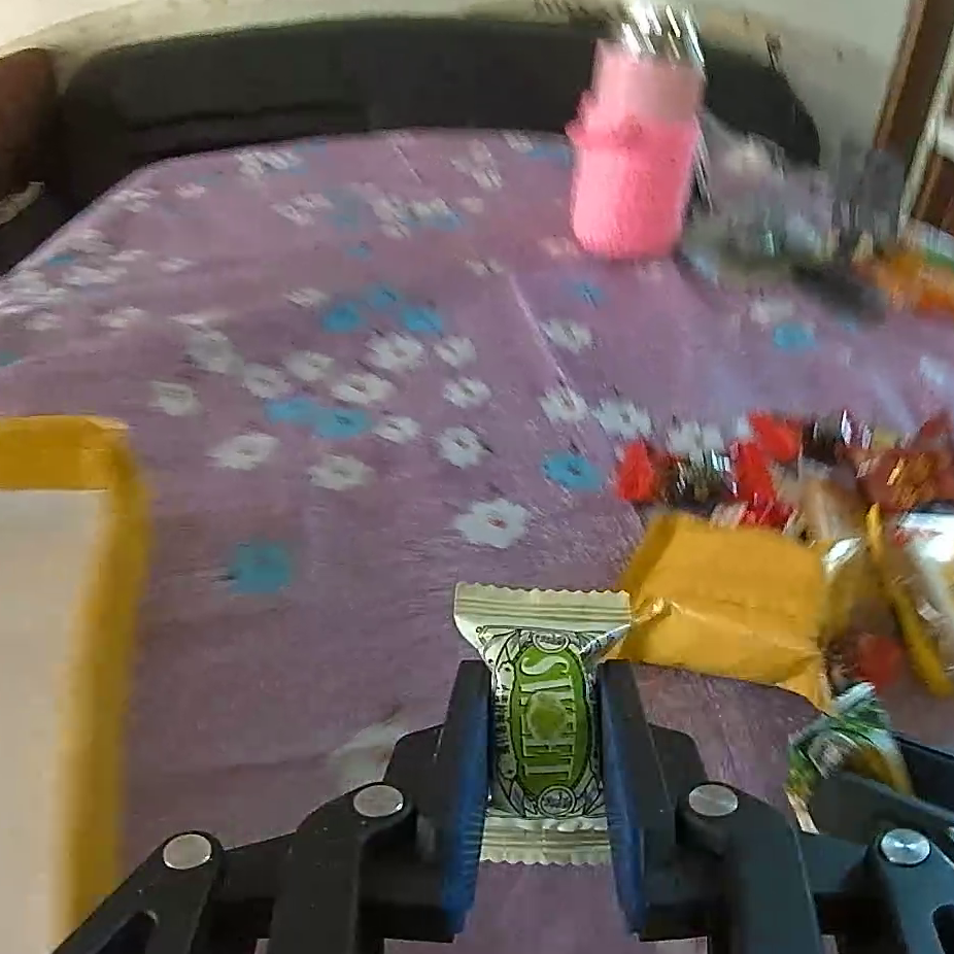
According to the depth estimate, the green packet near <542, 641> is 0.113 m from the camera.
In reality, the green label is 0.014 m wide.
